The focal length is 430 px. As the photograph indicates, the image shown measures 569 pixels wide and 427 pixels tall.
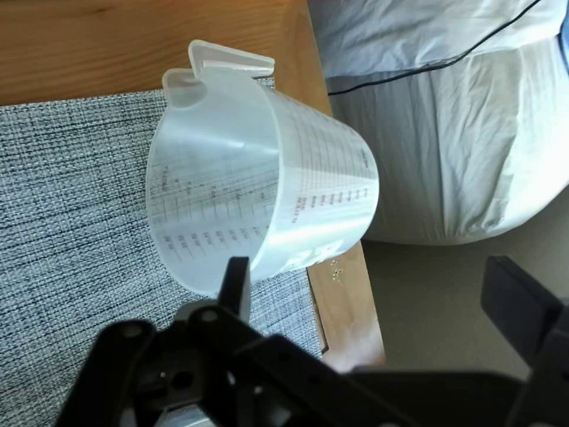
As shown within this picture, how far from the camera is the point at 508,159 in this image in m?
0.601

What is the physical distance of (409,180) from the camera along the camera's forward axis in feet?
2.207

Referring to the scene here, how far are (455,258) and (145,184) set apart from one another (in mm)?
646

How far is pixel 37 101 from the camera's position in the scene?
258 millimetres

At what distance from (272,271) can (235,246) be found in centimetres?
9.3

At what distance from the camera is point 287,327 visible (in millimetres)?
395

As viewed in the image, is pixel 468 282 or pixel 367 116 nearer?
pixel 367 116

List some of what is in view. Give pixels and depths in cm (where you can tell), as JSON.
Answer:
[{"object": "clear measuring cup", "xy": [319, 178]}, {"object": "bed", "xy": [426, 149], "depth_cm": 63.1}]

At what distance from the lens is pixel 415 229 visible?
0.718 m

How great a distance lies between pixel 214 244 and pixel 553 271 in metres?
0.631

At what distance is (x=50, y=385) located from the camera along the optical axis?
0.890ft

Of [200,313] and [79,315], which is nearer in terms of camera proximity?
[200,313]

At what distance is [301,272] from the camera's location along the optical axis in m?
0.401

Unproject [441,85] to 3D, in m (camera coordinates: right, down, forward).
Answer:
(0.211, -0.172, 0.584)

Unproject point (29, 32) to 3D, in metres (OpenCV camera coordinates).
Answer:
(-0.148, -0.105, 0.254)

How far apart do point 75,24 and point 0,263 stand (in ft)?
0.493

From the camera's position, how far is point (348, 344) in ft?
1.478

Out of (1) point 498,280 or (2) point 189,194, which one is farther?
(2) point 189,194
